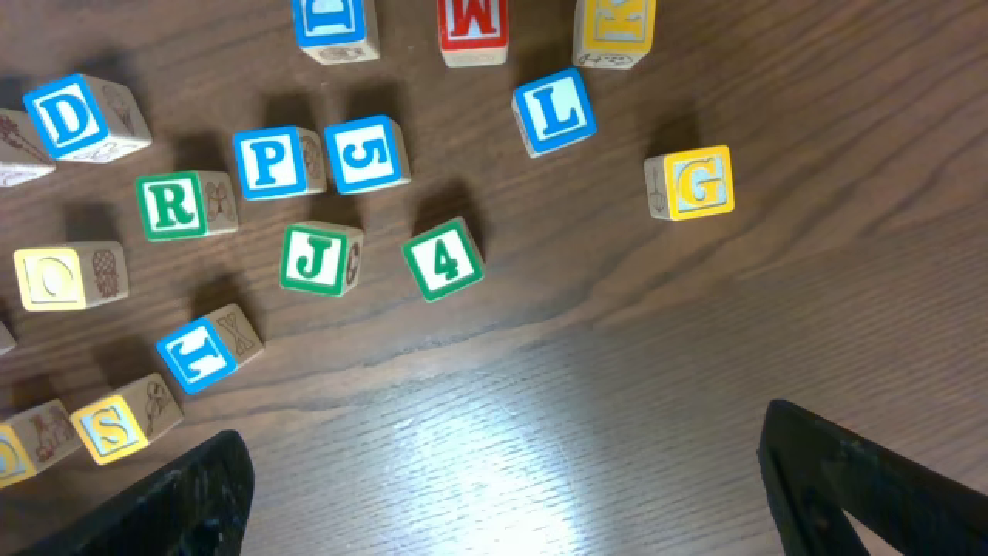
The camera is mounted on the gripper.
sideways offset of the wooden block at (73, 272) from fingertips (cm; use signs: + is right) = -20
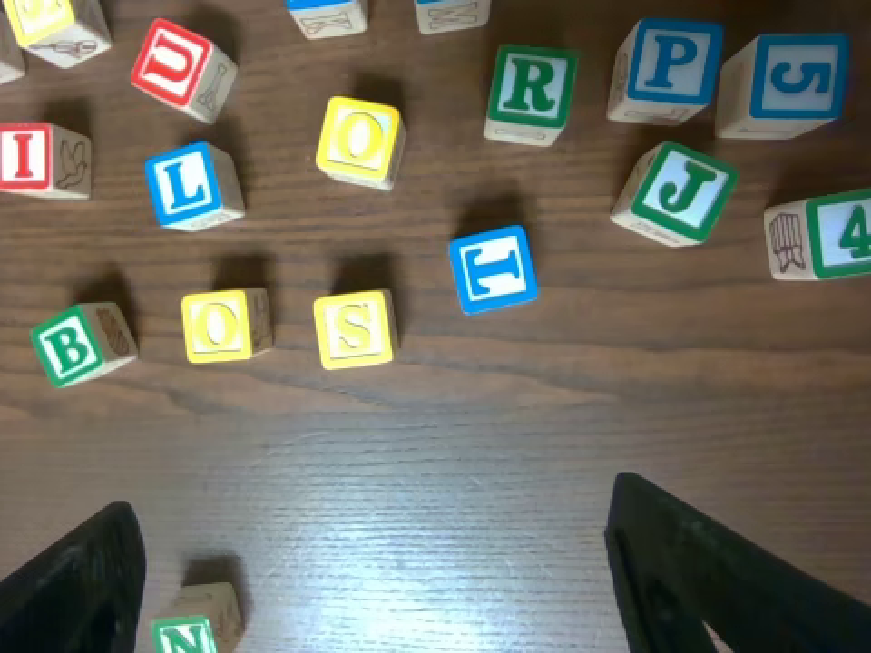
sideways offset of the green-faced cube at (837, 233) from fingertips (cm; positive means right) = 17
